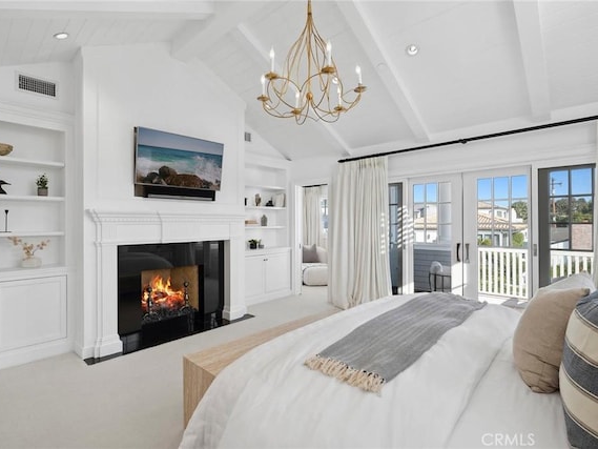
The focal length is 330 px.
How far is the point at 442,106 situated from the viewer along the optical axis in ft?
13.1

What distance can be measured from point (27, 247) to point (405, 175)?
180 inches

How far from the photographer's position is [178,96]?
4068 mm

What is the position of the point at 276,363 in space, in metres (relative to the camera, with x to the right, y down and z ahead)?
(-0.10, 0.63, 1.52)

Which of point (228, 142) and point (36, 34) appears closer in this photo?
point (36, 34)

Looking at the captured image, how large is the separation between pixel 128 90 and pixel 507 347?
4.06 metres

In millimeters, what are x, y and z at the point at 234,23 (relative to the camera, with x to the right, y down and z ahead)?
(-622, -1935, 3198)

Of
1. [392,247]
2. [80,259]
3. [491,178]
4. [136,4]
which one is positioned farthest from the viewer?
[392,247]

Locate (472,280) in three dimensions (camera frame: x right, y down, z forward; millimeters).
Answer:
(2185, 704, 4308)

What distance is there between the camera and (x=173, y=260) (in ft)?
13.2

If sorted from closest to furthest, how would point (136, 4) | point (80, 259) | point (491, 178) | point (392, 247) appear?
point (136, 4), point (80, 259), point (491, 178), point (392, 247)

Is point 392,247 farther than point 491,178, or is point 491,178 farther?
point 392,247

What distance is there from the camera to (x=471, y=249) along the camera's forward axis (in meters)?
4.31

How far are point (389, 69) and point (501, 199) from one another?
2.05 metres

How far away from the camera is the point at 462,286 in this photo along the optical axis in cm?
438

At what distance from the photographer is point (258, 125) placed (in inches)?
211

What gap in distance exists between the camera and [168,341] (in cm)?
362

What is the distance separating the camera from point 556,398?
1257 millimetres

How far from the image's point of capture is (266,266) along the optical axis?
218 inches

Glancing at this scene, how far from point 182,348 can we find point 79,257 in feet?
4.62

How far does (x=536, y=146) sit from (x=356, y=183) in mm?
2217

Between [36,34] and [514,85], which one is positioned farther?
[514,85]

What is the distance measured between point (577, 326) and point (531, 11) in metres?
2.69
